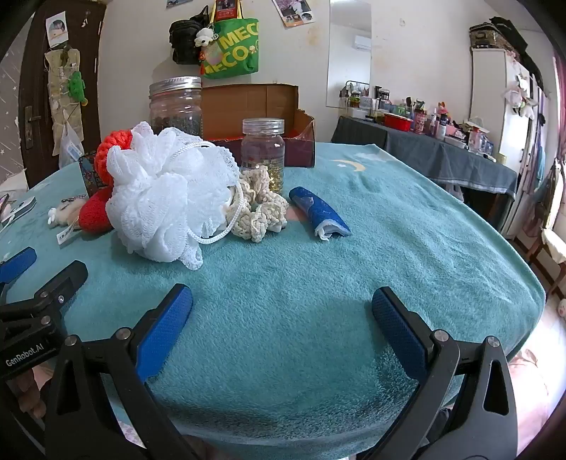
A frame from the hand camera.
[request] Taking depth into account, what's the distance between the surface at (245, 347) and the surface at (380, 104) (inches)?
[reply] 53.4 in.
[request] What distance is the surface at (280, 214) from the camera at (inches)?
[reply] 6.2 in.
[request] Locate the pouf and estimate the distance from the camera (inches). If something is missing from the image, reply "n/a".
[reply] (166, 191), 4.0 in
